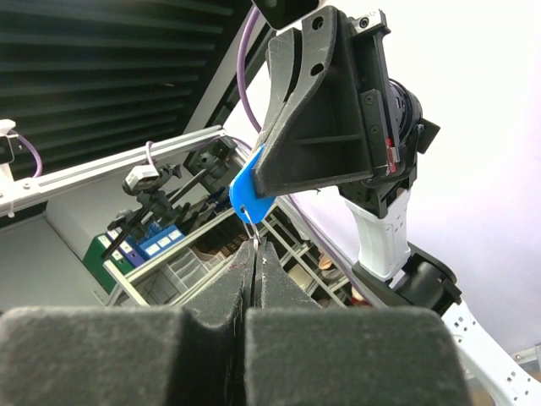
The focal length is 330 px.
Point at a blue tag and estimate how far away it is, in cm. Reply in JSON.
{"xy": [243, 196], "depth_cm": 15.3}
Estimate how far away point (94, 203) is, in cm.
257.4
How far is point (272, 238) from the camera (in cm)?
295.5
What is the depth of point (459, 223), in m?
0.732
